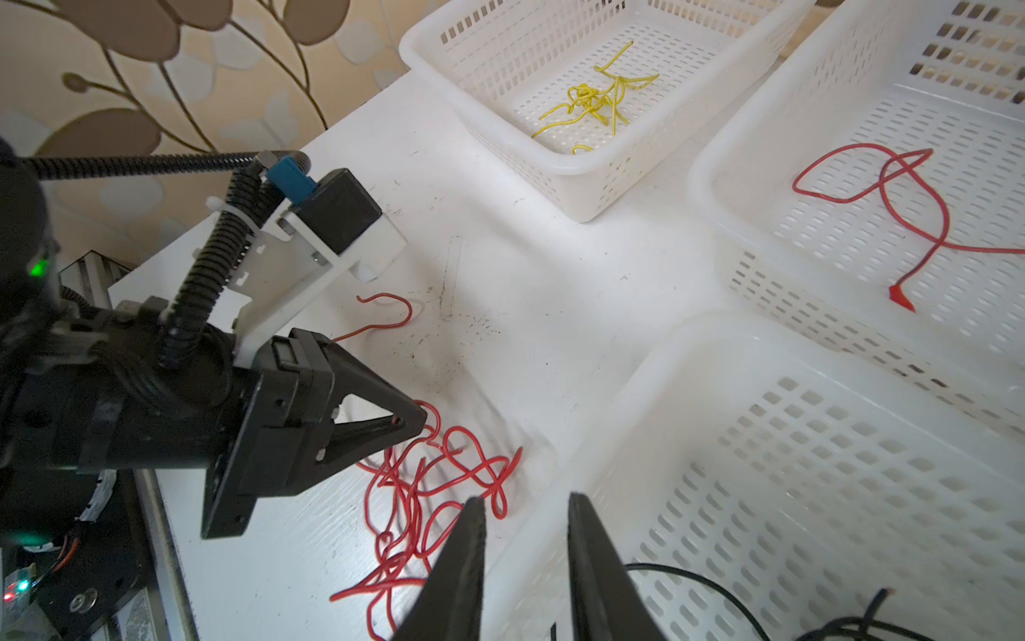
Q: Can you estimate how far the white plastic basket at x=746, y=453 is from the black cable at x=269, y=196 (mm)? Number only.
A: 280
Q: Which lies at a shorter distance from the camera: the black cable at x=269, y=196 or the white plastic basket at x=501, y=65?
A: black cable
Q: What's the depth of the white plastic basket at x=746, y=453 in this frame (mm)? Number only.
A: 213
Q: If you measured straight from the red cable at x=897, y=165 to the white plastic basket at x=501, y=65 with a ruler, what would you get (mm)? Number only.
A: 385
